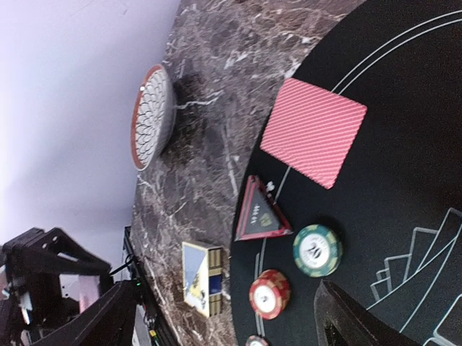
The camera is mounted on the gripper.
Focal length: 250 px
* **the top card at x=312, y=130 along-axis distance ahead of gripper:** 12.6 centimetres
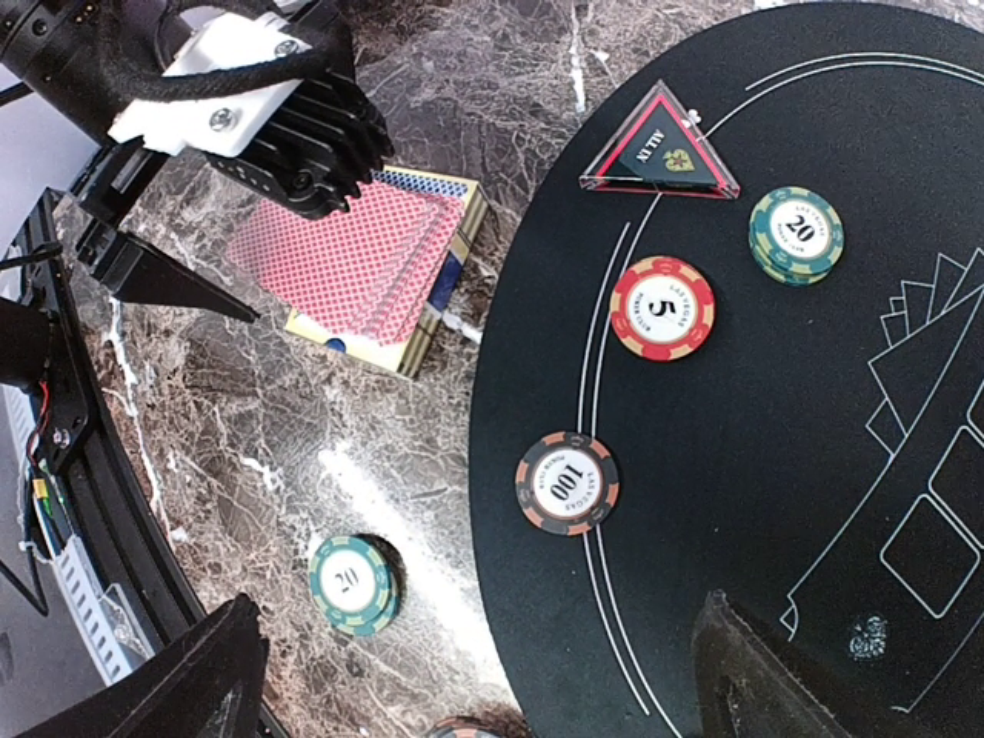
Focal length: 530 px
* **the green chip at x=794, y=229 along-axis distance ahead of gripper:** 12.7 centimetres
